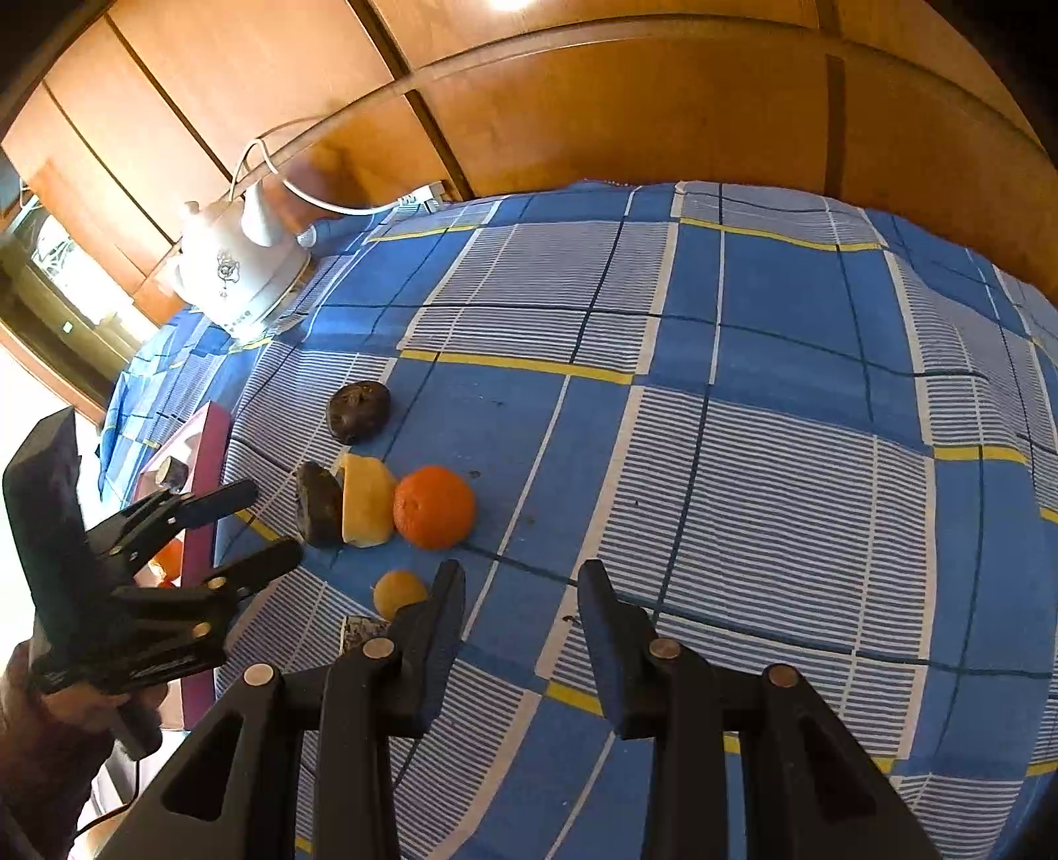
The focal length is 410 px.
Q: Does a 2 centimetres opening suffice to grasp the orange located at (431, 500) across its width? Answer yes or no.
A: No.
Q: Calculate the distance from the small yellow ball located at (398, 589) to the orange located at (431, 500). Give it in centimeters. Answer in a sentence.
A: Measured in 3D, the distance from the small yellow ball located at (398, 589) to the orange located at (431, 500) is 4.5 centimetres.
Q: What's the camera depth reading for the small yellow ball located at (398, 589), in centimeters? Answer in a sentence.
A: From the viewpoint of this photo, the small yellow ball located at (398, 589) is 17.5 centimetres away.
